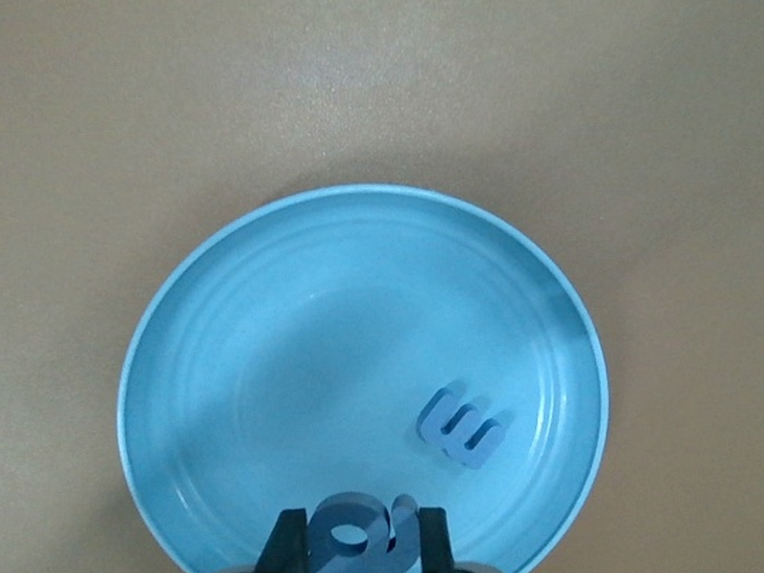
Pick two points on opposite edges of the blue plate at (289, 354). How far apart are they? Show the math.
True size ≈ 19.0 cm
Opposite edges: (121, 383), (606, 383)
Size in the image = 606 - 121 = 485 px
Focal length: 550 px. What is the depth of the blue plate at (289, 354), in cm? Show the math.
Distance = focal length * true size / size in the image = 550 * 19.0 / 485 = 21.5 cm
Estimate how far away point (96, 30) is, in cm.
19.8
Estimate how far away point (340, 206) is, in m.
0.21
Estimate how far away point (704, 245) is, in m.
0.24
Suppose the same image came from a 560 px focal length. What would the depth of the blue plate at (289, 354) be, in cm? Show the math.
Distance = focal length * true size / size in the image = 560 * 19.0 / 485 = 21.9 cm
